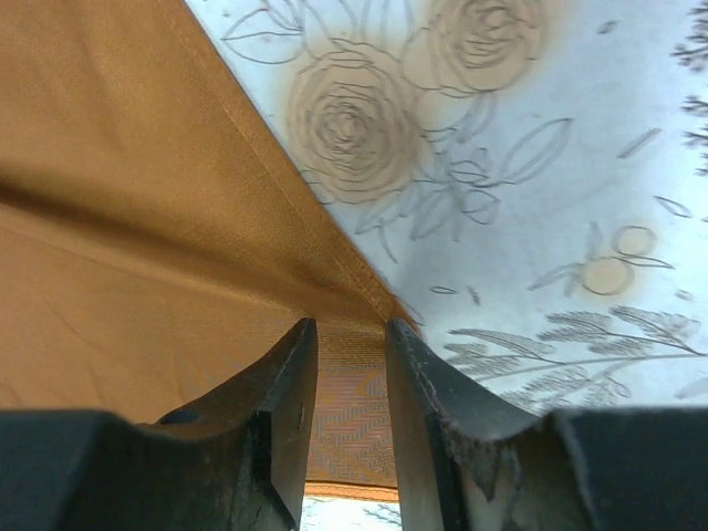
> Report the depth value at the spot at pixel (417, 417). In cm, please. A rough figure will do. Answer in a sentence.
Along the camera's viewing axis, the spot at pixel (417, 417) is 8 centimetres out.
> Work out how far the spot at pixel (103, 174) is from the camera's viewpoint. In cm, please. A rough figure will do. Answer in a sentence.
The spot at pixel (103, 174) sits 17 centimetres from the camera.
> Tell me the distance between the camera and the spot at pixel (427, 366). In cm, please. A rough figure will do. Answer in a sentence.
Measured from the camera, the spot at pixel (427, 366) is 10 centimetres away.
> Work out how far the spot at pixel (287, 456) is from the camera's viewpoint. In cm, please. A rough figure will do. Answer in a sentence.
From the lens, the spot at pixel (287, 456) is about 9 centimetres away.
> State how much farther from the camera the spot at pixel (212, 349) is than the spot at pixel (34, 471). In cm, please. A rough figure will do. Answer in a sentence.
The camera's distance to the spot at pixel (212, 349) is greater than its distance to the spot at pixel (34, 471) by 16 centimetres.
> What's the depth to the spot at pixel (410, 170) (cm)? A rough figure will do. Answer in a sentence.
The z-distance from the camera to the spot at pixel (410, 170) is 13 centimetres.
